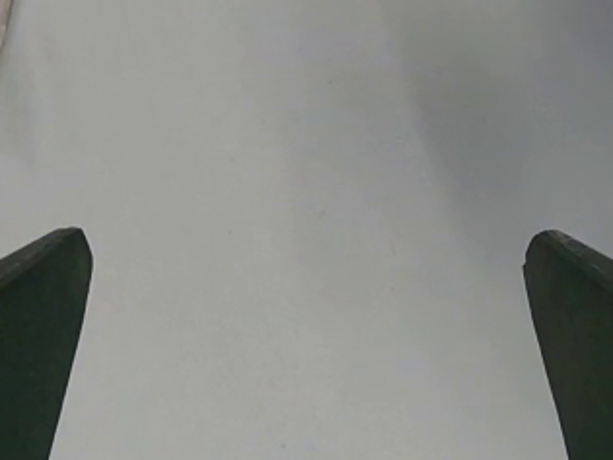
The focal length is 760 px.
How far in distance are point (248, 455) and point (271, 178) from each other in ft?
0.392

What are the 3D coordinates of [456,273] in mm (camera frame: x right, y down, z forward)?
(47, 13, 242)

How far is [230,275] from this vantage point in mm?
299

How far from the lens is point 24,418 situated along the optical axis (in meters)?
0.122

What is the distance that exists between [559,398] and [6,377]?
0.299ft

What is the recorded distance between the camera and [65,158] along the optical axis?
342 millimetres

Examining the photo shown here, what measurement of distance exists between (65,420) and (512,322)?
0.253 metres

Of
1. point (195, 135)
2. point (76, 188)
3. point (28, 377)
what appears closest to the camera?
point (28, 377)

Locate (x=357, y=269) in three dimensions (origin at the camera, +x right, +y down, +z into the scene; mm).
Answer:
(17, 13, 264)

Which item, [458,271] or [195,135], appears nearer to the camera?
[458,271]

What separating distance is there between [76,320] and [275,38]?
14.3cm

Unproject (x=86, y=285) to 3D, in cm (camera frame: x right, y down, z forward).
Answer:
(-4.4, 1.1, 15.4)

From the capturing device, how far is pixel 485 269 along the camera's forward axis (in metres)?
0.236

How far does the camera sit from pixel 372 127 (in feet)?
0.804

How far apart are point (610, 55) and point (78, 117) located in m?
0.223

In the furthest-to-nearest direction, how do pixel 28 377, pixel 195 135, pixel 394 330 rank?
pixel 195 135, pixel 394 330, pixel 28 377

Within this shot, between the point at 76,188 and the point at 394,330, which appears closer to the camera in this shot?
the point at 394,330

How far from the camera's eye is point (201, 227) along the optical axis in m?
0.302

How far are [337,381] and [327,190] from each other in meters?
0.071

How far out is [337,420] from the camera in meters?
0.286

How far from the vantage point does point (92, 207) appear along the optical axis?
0.339 m

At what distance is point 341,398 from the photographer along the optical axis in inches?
11.14

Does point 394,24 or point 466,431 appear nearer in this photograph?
point 394,24
